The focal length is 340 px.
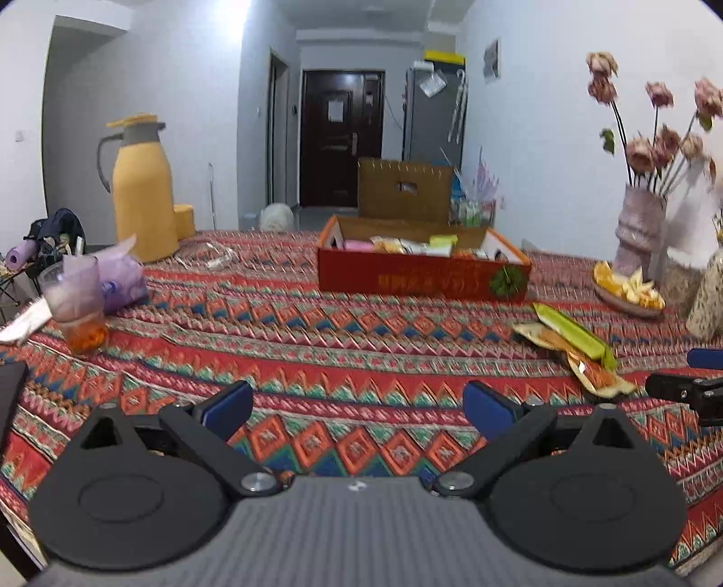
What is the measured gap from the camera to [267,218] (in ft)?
7.473

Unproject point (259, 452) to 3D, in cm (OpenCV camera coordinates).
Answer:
(-7.8, 11.8, 23.6)

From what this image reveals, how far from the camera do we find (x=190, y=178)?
8.653 feet

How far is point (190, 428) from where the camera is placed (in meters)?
0.077

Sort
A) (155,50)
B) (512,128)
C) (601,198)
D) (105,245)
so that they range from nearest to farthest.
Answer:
(601,198) → (512,128) → (155,50) → (105,245)

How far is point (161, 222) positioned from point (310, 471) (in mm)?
602

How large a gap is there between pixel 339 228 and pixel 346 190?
439.3cm

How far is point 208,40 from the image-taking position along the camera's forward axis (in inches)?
81.42

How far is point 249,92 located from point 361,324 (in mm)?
3063

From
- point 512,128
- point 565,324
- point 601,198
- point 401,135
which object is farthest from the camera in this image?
point 401,135

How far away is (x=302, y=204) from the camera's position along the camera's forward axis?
16.172 ft

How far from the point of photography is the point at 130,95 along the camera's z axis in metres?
2.254

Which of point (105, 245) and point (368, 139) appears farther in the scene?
point (368, 139)

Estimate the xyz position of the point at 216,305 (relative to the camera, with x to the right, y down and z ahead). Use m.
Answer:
(-0.203, 0.008, 0.450)

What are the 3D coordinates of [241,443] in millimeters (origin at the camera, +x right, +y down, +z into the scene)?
(-95, 115, 242)

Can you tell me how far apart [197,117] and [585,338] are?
3.128m

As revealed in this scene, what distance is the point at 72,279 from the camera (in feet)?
0.929

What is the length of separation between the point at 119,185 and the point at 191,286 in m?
0.289

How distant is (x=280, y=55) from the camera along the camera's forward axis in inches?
123.33

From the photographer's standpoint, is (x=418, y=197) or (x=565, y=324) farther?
(x=418, y=197)

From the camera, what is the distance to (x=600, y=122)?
2.796 feet

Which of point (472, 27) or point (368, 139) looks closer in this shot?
point (472, 27)

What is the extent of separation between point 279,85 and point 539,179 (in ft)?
11.509
